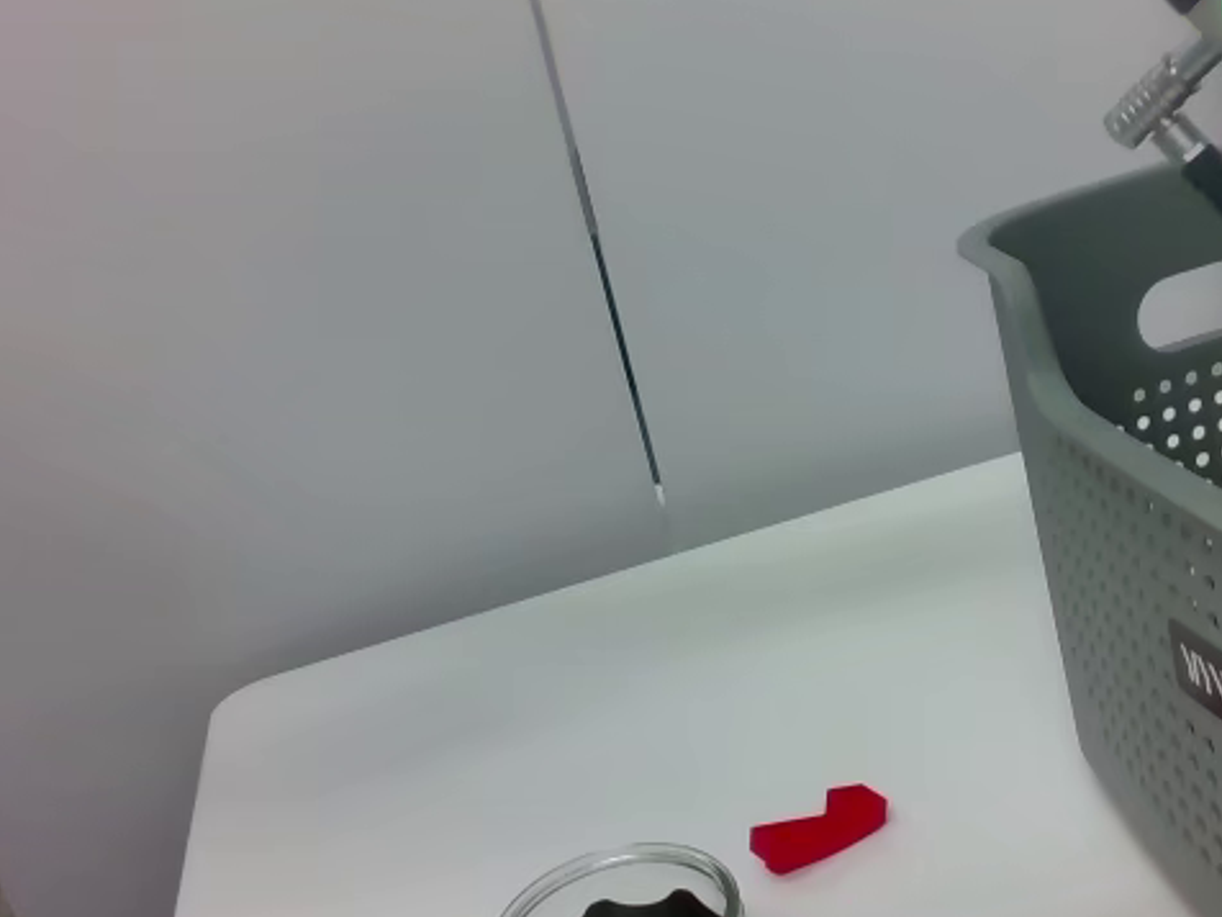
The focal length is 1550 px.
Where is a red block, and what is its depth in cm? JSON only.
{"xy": [822, 828], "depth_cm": 54.3}
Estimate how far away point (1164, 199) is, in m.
0.511
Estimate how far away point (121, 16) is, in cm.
71.7
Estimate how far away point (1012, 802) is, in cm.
53.5
